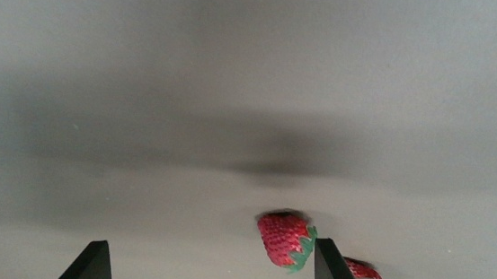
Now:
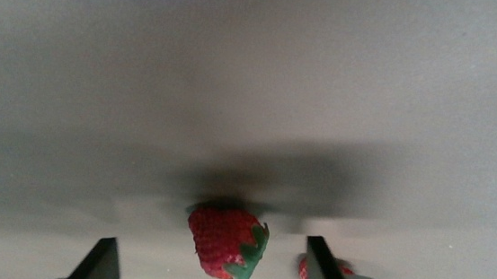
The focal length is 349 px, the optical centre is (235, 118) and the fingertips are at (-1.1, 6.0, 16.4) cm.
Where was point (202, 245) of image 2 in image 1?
[270, 239]
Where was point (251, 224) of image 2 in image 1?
[304, 227]
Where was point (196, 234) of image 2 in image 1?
[265, 233]
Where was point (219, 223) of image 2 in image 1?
[283, 224]
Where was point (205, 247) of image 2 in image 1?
[273, 240]
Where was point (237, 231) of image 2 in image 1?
[298, 228]
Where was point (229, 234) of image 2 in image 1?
[292, 231]
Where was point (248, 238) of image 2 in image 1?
[305, 233]
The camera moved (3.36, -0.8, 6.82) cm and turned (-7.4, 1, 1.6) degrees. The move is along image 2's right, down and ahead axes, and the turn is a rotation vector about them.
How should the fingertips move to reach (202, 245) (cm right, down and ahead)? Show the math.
In image 1: (270, 239)
Lens distortion: small
Without the rotation = (270, 239) rotated by (7.4, -1, -1.6) degrees = (265, 189)
Shift in x = 265 - 202 = 63 px
Pixels from centre = 265 - 235 = 30 px
Depth = (focal length * move right - pixels from centre * move ahead) / shift = (349 * 3.36 - 30 * 6.82) / 63 = (1172.64 - 204.6) / 63 = 968.04 / 63 = 15.4 cm
Right of the camera = (x - centre x) * depth / focal length = (202 - 235) * 15.4 / 349 = -1.5 cm
Down from the camera = (y - centre y) * depth / focal length = (245 - 118) * 15.4 / 349 = 5.6 cm
Offset = (right, down, depth) - fingertips = (-1.5, 5.6, 15.4) - (-1.1, 6.0, 16.4) = (-0.4, -0.4, -1.0) cm
Would the fingertips close on that exact spot? yes
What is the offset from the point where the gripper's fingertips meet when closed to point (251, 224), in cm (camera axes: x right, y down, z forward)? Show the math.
In image 1: (304, 227)
Lens distortion: small
Without the rotation = (304, 227) rotated by (7.4, -1, -1.6) degrees = (298, 177)
Shift in x = 298 - 251 = 47 px
Pixels from centre = 298 - 235 = 63 px
Depth = (focal length * move right - pixels from centre * move ahead) / shift = (349 * 3.36 - 63 * 6.82) / 47 = (1172.64 - 429.66) / 47 = 742.98 / 47 = 15.8 cm
Right of the camera = (x - centre x) * depth / focal length = (251 - 235) * 15.8 / 349 = 0.7 cm
Down from the camera = (y - centre y) * depth / focal length = (224 - 118) * 15.8 / 349 = 4.8 cm
Offset = (right, down, depth) - fingertips = (0.7, 4.8, 15.8) - (-1.1, 6.0, 16.4) = (1.8, -1.2, -0.6) cm
Would the fingertips close on that exact spot? maybe
